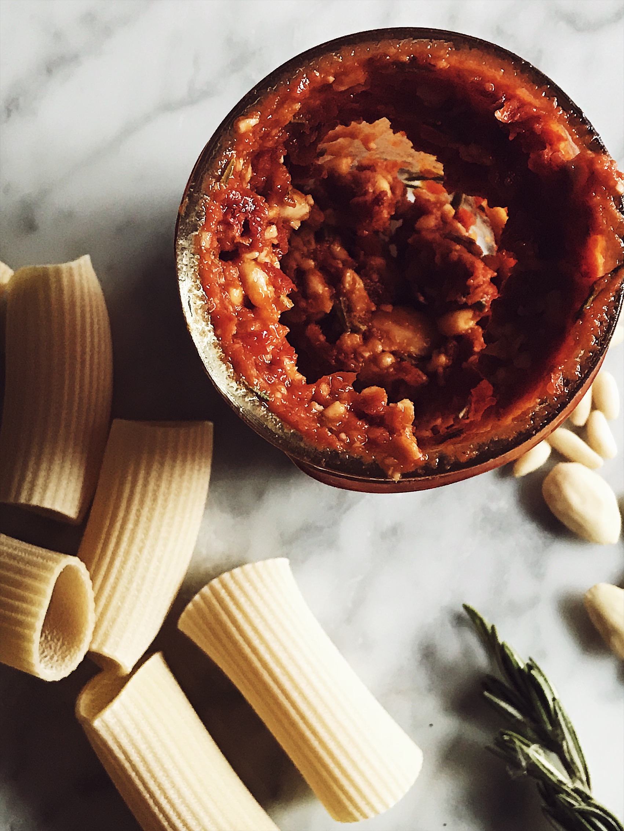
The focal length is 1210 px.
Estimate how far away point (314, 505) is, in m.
0.202
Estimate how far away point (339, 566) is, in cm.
20.3
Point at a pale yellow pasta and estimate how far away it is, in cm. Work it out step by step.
Pixel: (303, 688)
Edges: (218, 578), (393, 803)
Apparent size = sqrt((393 - 218)^2 + (803 - 578)^2) = 285 px
Actual size ≈ 4.5 cm
Depth = focal length * actual size / apparent size = 1210 * 4.5 / 285 = 19.1 cm
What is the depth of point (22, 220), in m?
0.202
